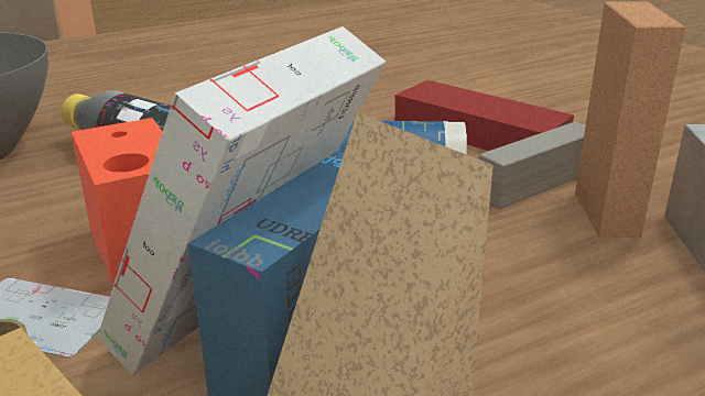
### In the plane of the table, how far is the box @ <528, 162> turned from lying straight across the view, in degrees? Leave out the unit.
36

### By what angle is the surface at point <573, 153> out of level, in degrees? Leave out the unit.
90

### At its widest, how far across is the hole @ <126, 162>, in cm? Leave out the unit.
3

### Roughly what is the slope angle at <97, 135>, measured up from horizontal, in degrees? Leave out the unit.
0

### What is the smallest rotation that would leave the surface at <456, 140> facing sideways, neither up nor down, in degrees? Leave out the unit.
55

